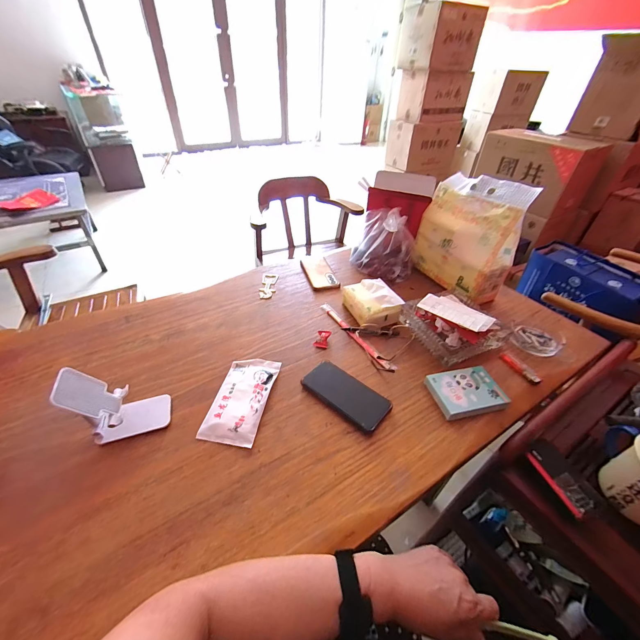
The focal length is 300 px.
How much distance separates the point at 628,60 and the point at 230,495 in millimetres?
2239

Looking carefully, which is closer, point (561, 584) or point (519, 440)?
point (519, 440)

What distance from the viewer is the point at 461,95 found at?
2108 mm

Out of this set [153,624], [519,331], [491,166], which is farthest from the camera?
[491,166]

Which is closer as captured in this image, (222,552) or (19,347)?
(222,552)

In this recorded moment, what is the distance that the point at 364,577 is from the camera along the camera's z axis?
334mm

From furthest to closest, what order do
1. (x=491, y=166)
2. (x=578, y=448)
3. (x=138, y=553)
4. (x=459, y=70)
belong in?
(x=459, y=70)
(x=491, y=166)
(x=578, y=448)
(x=138, y=553)

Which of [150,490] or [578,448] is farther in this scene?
[578,448]

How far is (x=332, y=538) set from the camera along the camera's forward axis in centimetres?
39.0

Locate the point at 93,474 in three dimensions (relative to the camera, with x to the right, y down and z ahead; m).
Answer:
(-0.330, 0.226, 0.439)

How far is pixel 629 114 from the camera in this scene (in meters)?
1.38

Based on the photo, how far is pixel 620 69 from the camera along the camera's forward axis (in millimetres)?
1361

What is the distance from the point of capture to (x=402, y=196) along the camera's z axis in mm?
852

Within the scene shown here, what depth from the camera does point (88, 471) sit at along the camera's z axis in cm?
44.1

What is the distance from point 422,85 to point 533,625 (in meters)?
2.57

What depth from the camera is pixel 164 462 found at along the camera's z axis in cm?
45.4

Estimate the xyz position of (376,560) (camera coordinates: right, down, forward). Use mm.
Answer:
(68, 288, 361)

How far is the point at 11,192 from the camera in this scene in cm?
195.7

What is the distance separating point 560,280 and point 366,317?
800 mm

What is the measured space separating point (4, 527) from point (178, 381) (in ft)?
0.90

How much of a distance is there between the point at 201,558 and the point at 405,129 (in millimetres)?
2483

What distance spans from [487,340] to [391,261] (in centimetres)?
33.5

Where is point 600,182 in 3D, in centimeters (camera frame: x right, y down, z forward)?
(151.1, -73.7, 161.8)
